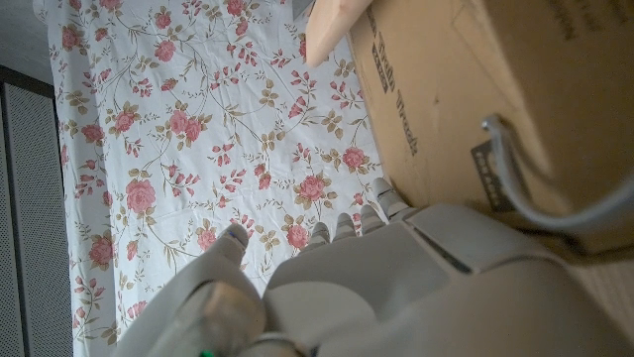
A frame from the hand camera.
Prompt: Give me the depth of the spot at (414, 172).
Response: ~13.0 cm

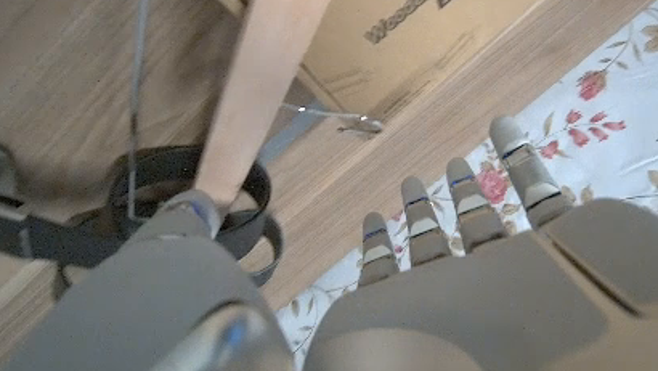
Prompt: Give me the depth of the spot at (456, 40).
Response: ~22.2 cm

